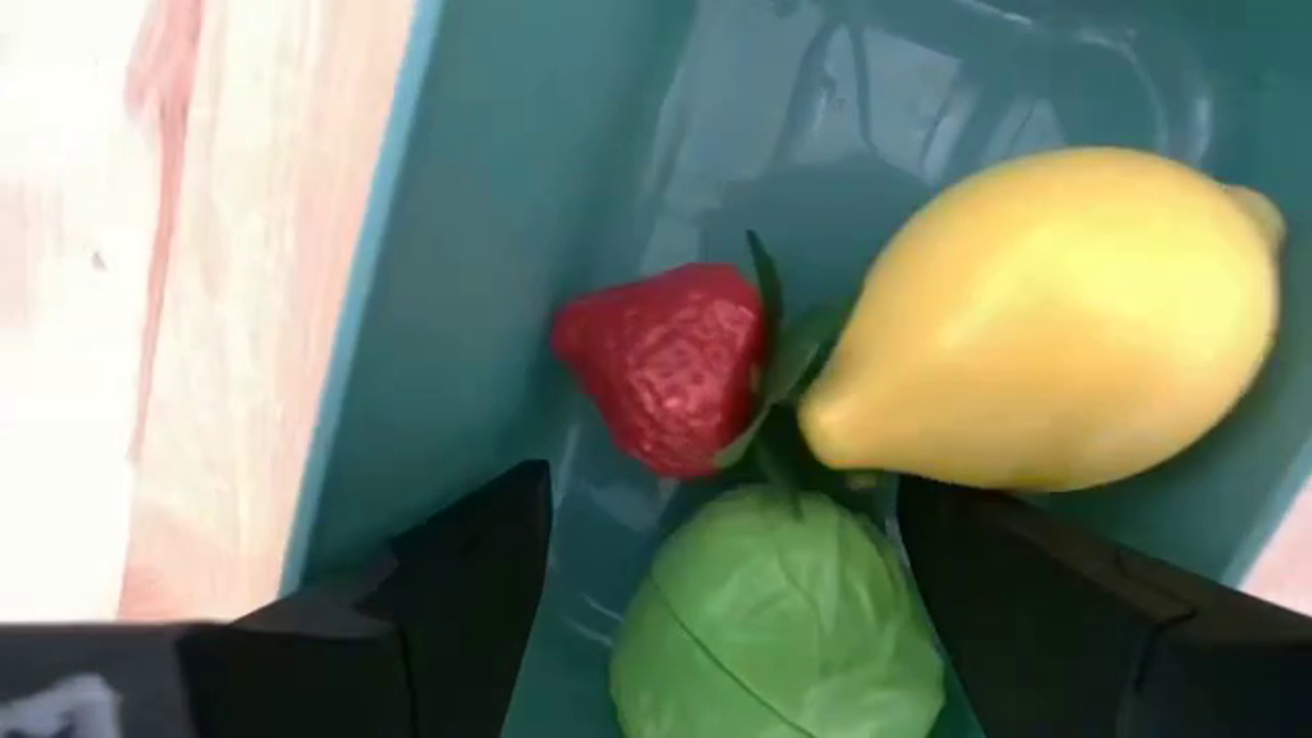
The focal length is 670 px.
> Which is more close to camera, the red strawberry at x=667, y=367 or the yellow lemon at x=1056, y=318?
The yellow lemon
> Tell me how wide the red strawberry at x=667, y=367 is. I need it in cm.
Around 2.7 cm
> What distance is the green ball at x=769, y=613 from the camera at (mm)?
Around 83 mm
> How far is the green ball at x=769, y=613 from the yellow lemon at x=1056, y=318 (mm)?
Around 47 mm
